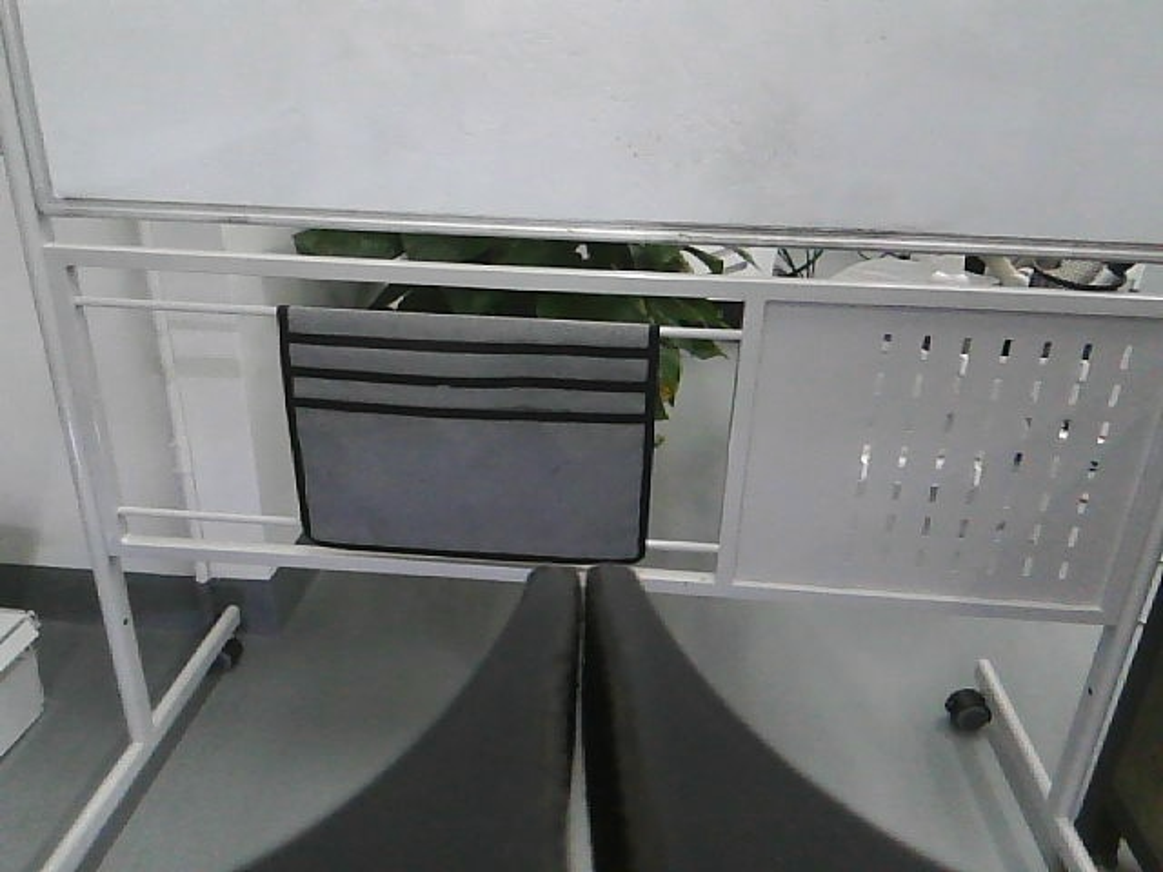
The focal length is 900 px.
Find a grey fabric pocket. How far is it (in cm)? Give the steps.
Pixel: (455, 435)
Edges: (291, 427), (652, 446)
Size in pixels = sqrt((652 - 291)**2 + (446 - 427)**2) = 361 px
Actual size ~ 40.8 cm
Depth = focal length * actual size / size in pixels = 900 * 40.8 / 361 = 101.7 cm
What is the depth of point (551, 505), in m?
1.027
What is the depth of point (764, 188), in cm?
87.6
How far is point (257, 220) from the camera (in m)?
0.931
